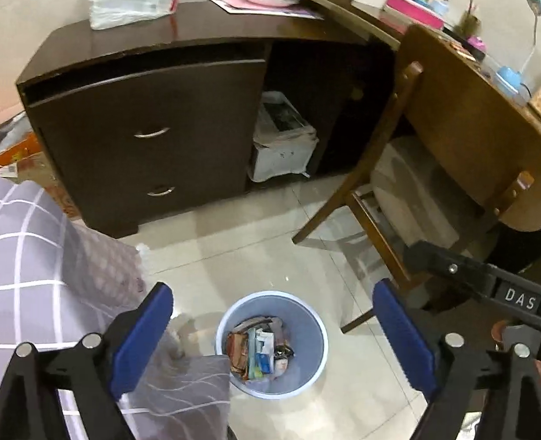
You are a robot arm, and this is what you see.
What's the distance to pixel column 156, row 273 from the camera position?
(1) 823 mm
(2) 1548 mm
(1)
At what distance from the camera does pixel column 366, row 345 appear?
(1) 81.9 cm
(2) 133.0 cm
(1)
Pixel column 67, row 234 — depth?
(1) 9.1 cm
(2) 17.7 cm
(2)
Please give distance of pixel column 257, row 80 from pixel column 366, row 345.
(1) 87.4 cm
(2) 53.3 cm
(1)
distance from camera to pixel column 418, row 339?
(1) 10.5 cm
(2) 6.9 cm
(2)
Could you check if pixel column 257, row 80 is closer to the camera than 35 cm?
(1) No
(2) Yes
(1)
